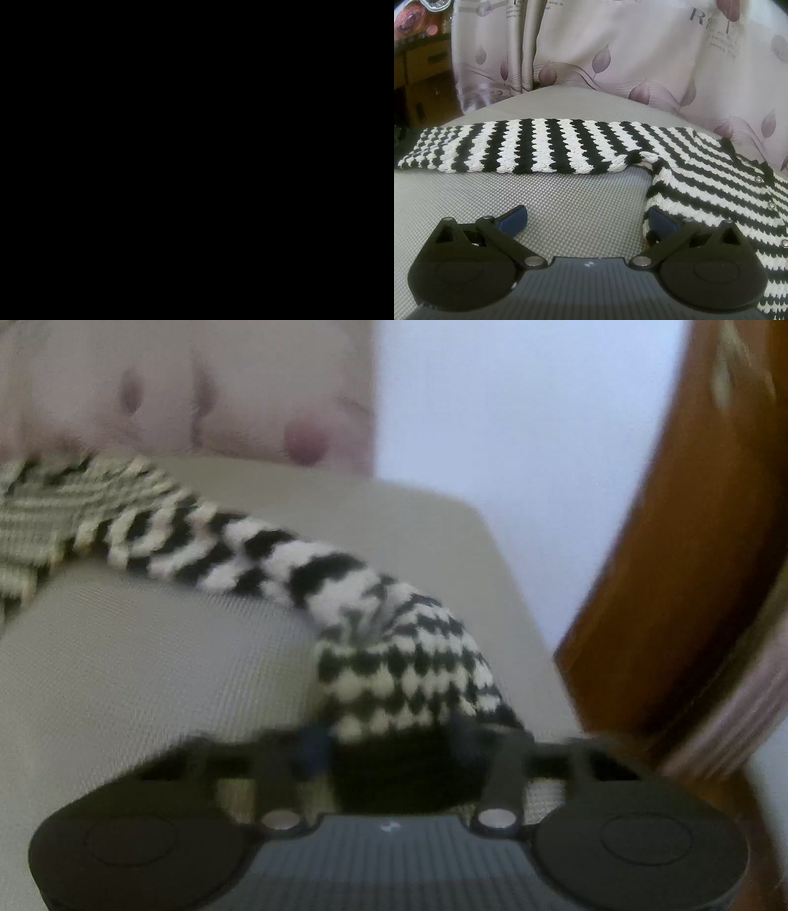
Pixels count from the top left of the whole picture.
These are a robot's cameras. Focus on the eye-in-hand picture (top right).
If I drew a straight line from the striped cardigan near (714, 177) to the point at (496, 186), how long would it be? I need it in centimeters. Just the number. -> 28.8
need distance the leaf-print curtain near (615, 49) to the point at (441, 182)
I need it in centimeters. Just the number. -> 48.4
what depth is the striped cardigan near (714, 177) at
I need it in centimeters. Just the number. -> 22.8
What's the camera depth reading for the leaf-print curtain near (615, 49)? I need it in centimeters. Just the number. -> 42.0
